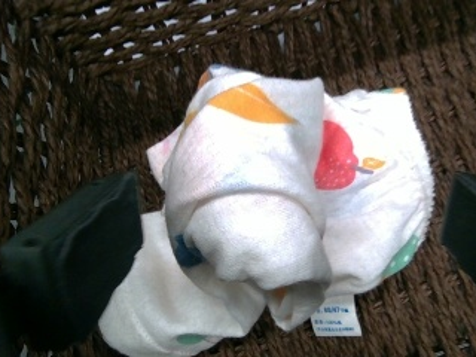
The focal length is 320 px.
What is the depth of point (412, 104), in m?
0.168
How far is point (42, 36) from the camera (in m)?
0.137
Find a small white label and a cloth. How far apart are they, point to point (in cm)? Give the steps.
Small white label: at (333, 319), depth ≈ 14.1 cm
Cloth: at (162, 319), depth ≈ 12.2 cm
Offset across the image ≈ 6.9 cm
Depth offset = 14.1 - 12.2 = 1.9 cm
Total distance = √(offset across the image² + depth offset²) = √(6.9² + 1.9²) = 7.2 cm
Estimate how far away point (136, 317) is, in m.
0.123
